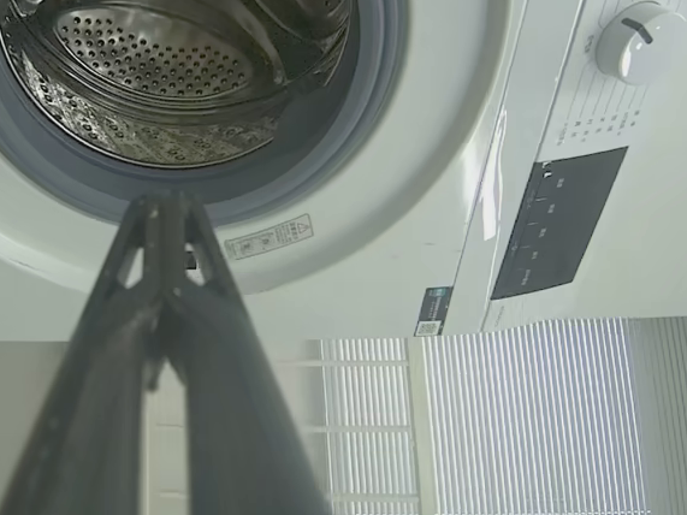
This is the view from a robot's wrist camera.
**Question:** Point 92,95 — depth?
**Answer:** 19 inches

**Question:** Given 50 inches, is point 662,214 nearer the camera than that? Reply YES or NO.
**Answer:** YES

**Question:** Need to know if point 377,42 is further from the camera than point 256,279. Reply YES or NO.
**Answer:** NO

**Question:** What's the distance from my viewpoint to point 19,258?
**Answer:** 20 inches

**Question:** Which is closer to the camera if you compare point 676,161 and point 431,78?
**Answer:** point 431,78

